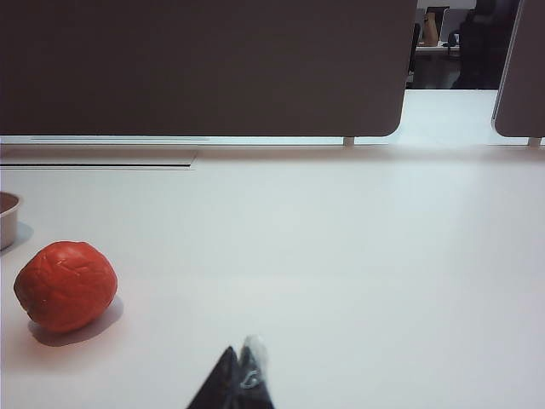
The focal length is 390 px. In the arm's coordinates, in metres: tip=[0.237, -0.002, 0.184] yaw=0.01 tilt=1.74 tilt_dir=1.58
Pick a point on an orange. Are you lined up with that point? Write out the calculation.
Orange: at (65, 285)
Where the gripper would land if lowered vertically: below the image
Offset right in the image ~ -0.162 m
Offset up in the image ~ 0.182 m
Image right, in the arm's axes = (cos(yaw), sin(yaw)) = (cos(0.01), sin(0.01)) = (1.000, 0.010)
Image up, in the arm's axes = (-sin(yaw), cos(yaw)) = (-0.010, 1.000)
Move = offset right * image right + offset up * image up = -0.162 * (1.000, 0.010) + 0.182 * (-0.010, 1.000) = (-0.164, 0.180) m
Goal = tip + move = (0.237, -0.002) + (-0.164, 0.180) = (0.073, 0.178) m
Length of the move = sqrt((-0.164)**2 + 0.180**2) = 0.244 m
Lined up (within 0.02 m)? 0.244 >= 0.02, so no
